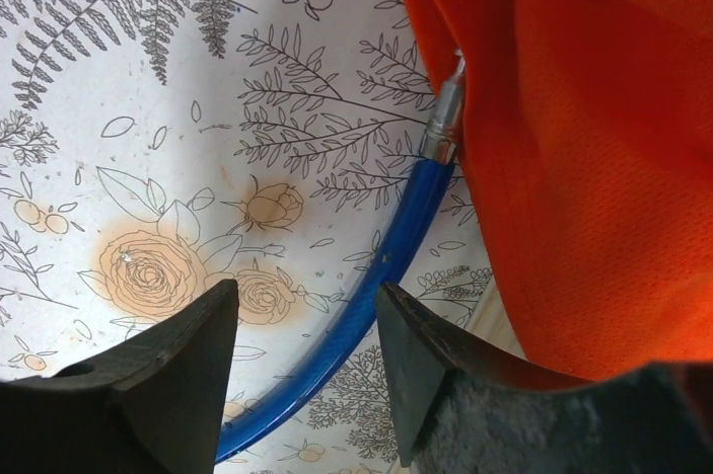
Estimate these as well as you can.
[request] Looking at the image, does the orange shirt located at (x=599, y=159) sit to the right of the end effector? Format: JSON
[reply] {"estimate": true}
